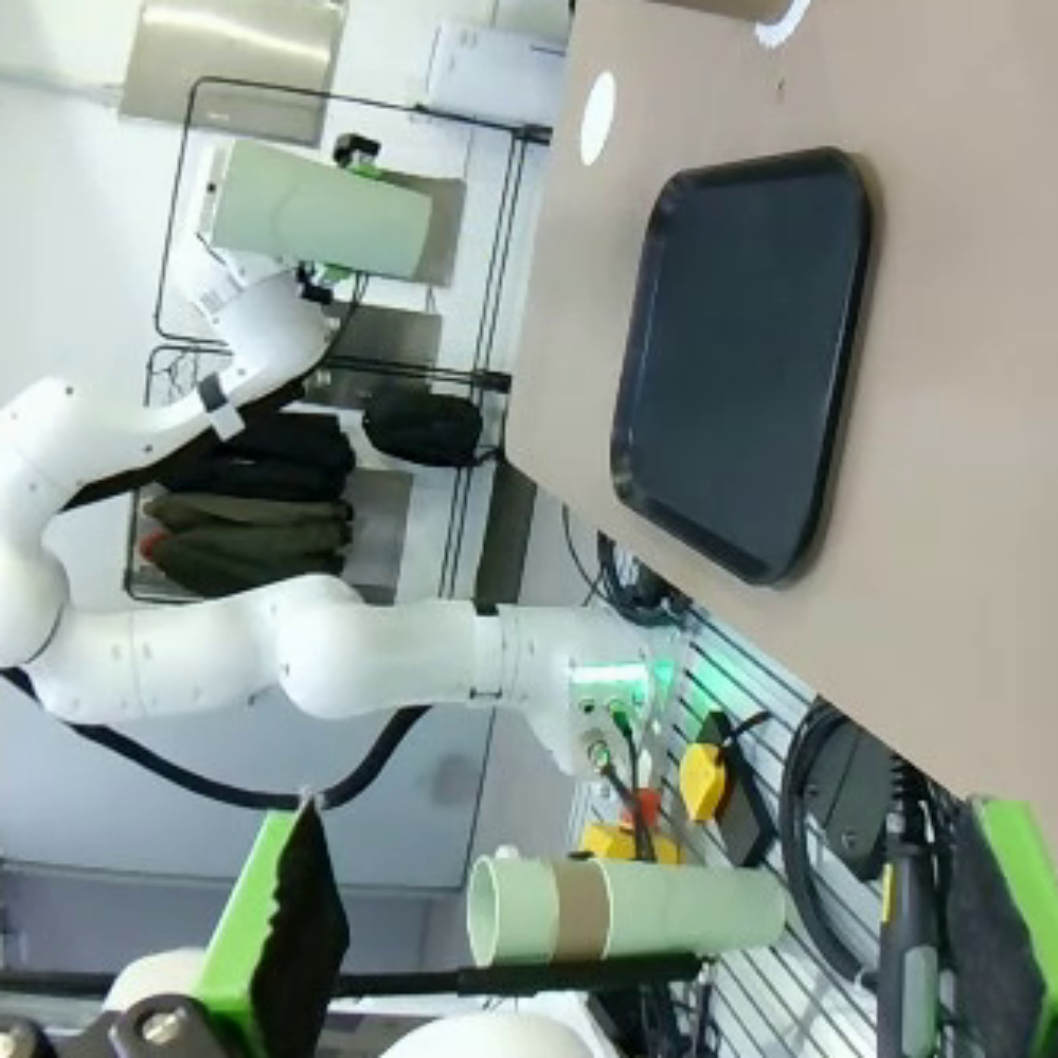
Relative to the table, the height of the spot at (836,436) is 0 millimetres.
